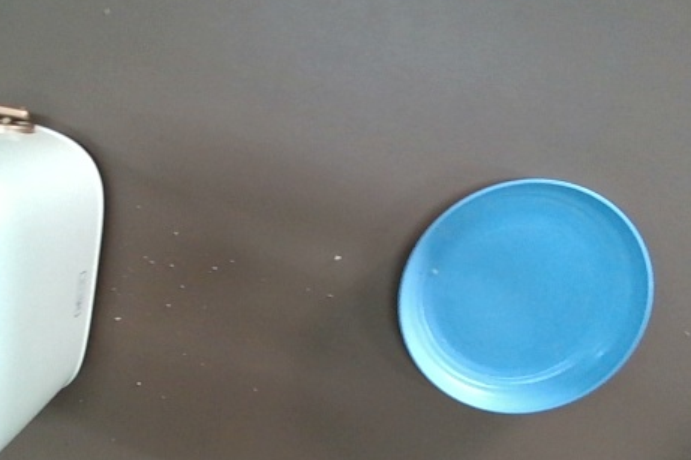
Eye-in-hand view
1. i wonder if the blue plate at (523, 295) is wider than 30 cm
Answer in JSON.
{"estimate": false}
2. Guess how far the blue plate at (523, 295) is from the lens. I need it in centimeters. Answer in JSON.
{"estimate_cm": 48.0}
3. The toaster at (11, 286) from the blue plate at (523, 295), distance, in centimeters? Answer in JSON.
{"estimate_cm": 38.2}
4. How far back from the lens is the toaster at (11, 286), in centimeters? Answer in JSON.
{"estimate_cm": 34.5}
